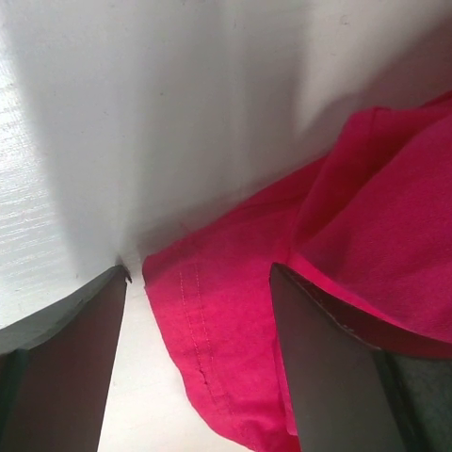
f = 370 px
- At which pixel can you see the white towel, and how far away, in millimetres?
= Can't see any white towel.
